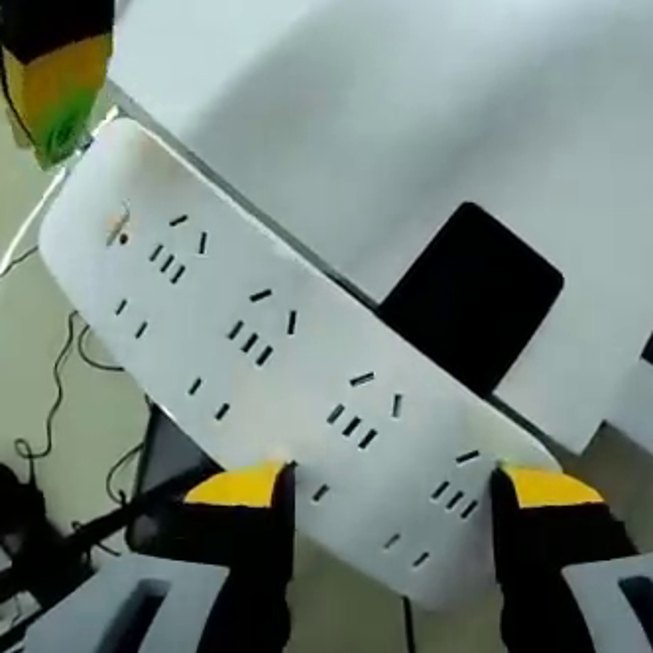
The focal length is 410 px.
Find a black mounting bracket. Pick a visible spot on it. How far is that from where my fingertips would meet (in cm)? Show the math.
Where the fingertips would meet: pixel (378, 436), depth ≈ 12.4 cm
Black mounting bracket: pixel (480, 296), depth ≈ 14.5 cm
Ahead = object depth - fingertip depth = 14.5 - 12.4 = 2.1 cm
Right of the fingertips ≈ 3.6 cm
Down from the fingertips ≈ -4.4 cm
Distance = sqrt(ahead^2 + right^2 + down^2) = sqrt(2.1^2 + 3.6^2 + (-4.4)^2) = 6.1 cm
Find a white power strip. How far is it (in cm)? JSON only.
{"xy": [258, 337], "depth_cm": 12.7}
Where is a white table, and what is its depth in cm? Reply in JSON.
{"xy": [476, 22], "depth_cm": 17.2}
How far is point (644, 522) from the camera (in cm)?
29.9
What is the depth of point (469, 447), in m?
0.123
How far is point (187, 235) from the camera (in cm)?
13.1
